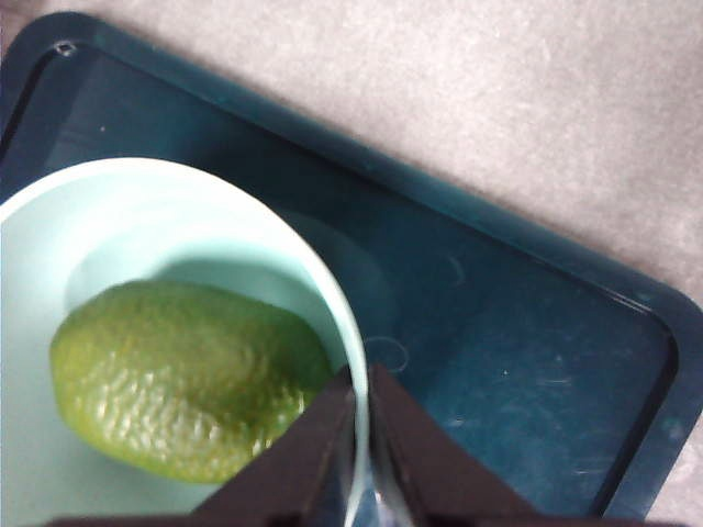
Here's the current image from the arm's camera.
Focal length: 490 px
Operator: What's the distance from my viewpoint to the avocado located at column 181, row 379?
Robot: About 12.1 centimeters.
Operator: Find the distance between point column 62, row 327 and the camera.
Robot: Somewhere near 13.0 centimeters.
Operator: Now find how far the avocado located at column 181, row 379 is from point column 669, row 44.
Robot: About 18.1 centimeters apart.
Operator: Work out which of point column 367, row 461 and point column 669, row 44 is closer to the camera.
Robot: Point column 367, row 461 is in front.
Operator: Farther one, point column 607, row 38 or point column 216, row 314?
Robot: The more distant is point column 607, row 38.
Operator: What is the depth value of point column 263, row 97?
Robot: Somewhere near 17.5 centimeters.
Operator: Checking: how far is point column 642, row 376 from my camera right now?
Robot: Estimated at 16.0 centimeters.
